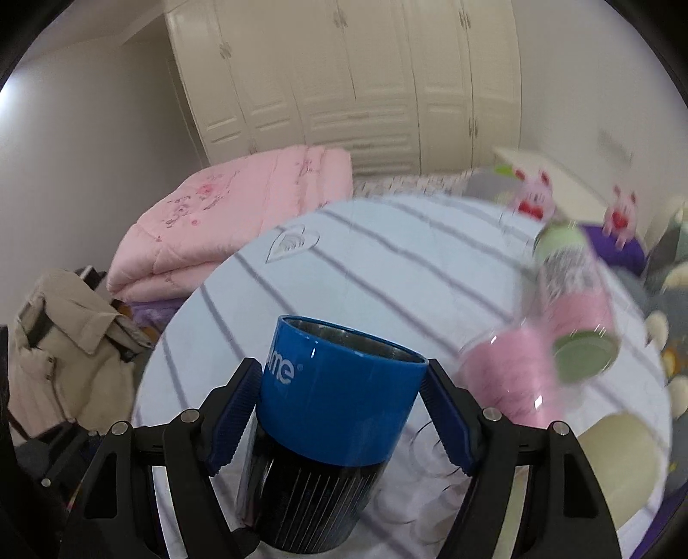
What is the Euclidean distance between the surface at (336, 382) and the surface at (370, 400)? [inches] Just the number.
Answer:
0.5
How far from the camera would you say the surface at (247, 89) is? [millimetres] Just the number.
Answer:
1317
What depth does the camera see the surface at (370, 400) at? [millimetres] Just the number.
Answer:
81
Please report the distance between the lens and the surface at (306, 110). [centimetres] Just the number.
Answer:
144.9
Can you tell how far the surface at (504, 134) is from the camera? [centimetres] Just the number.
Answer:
136.4
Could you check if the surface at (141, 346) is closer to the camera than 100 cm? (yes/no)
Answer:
yes
